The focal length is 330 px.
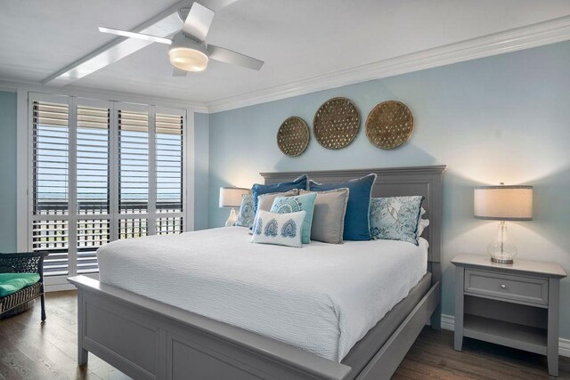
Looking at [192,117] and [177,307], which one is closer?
[177,307]

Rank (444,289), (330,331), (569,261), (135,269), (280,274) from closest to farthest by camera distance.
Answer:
(330,331) < (280,274) < (135,269) < (569,261) < (444,289)

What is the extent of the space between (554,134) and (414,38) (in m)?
1.31

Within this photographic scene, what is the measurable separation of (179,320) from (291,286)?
2.06 feet

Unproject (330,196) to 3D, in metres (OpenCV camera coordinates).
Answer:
(0.37, 0.05, 2.68)

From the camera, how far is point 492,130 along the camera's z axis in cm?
279

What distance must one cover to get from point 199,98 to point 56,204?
2262mm

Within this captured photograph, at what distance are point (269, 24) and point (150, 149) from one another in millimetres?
2788

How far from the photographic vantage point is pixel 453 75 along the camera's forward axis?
9.77 feet

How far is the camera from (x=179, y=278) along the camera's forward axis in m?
1.81

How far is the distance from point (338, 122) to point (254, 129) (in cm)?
134

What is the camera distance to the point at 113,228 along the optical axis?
4352 mm

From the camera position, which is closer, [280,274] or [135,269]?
[280,274]

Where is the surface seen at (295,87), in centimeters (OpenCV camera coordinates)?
(12, -124, 402)

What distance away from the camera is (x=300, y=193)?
2959 millimetres

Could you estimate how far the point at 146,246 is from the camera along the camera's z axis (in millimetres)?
2273

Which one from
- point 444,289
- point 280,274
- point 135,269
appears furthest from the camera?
point 444,289

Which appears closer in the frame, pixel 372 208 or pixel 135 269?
pixel 135 269

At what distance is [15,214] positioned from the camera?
3906mm

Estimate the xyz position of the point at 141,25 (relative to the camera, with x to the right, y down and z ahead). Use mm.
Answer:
(-1093, -1252, 2521)

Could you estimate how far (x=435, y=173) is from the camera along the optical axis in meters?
3.00

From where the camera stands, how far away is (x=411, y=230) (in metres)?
2.68

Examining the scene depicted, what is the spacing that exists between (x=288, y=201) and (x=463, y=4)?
1835mm
